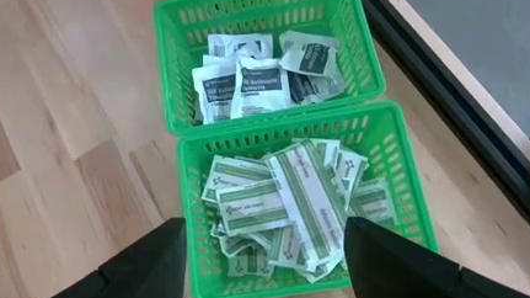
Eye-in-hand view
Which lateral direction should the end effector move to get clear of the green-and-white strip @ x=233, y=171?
Right
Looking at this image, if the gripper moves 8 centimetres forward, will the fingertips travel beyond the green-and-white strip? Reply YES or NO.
NO
